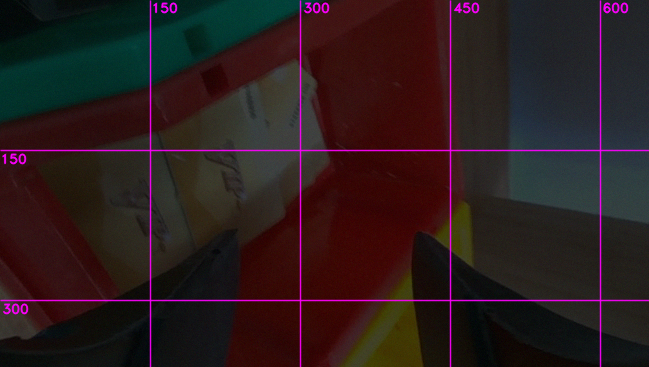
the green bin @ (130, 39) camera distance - 9.6 centimetres
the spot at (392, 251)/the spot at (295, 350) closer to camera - the spot at (295, 350)
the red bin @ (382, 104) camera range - 23.0 centimetres
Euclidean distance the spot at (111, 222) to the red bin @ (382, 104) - 13.1 centimetres
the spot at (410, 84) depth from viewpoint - 21.4 centimetres
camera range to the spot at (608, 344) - 6.9 centimetres
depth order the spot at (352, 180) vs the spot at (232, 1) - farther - the spot at (352, 180)
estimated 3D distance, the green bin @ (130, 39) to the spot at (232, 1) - 2.8 centimetres
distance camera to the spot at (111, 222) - 17.6 centimetres
